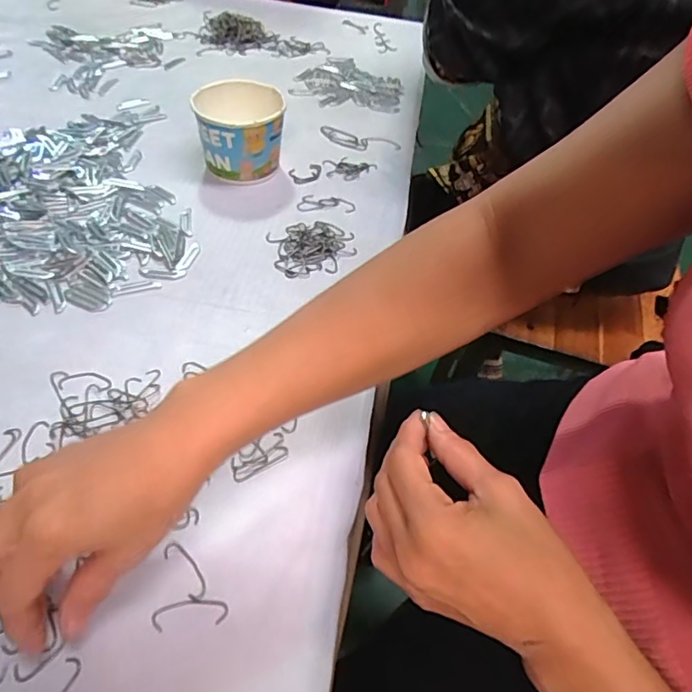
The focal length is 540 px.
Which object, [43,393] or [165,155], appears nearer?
[43,393]

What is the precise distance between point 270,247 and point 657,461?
35.4 centimetres

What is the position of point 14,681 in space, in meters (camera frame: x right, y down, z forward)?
(-0.170, 0.171, 0.278)

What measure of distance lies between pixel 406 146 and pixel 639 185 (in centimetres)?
42.6

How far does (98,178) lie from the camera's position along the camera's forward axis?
540 millimetres

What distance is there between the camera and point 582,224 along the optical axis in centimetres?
26.7

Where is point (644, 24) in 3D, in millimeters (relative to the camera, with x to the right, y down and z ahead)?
(237, -255, 419)

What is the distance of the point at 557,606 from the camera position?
232 millimetres

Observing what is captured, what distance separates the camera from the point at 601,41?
1.468 feet

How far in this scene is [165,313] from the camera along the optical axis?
0.446 m

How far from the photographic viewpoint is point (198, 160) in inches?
22.88

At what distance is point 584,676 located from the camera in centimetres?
22.8

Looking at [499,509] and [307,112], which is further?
[307,112]

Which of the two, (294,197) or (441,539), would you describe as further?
(294,197)

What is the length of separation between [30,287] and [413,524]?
0.377 metres

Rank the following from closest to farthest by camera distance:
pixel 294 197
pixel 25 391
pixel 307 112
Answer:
pixel 25 391, pixel 294 197, pixel 307 112

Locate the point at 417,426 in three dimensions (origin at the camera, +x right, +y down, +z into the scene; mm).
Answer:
(39, 44, 294)

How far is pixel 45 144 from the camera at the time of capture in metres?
0.547

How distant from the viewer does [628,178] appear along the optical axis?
9.76 inches

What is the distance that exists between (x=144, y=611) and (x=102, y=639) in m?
0.023

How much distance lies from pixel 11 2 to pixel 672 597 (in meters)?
1.084

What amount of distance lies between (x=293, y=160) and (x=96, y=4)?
521 mm

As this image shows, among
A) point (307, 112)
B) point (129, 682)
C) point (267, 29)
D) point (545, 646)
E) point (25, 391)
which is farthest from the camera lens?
point (267, 29)
